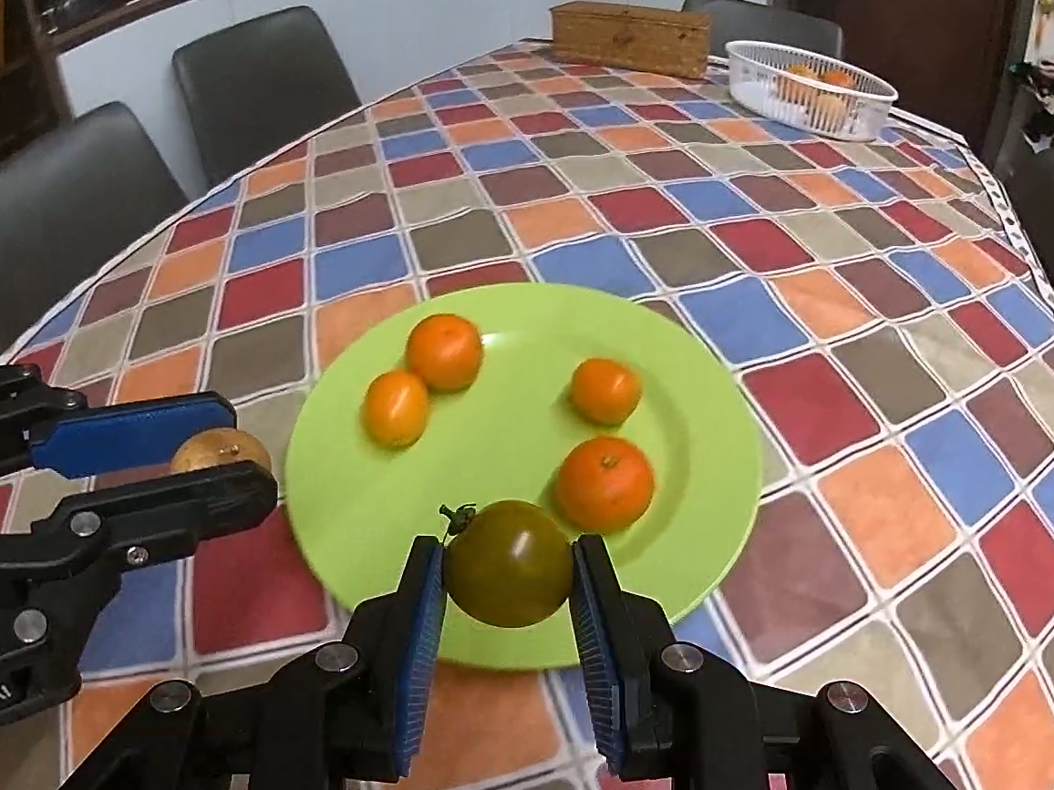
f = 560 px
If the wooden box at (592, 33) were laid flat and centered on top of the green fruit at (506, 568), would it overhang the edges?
yes

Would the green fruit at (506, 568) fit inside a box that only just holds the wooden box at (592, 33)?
yes

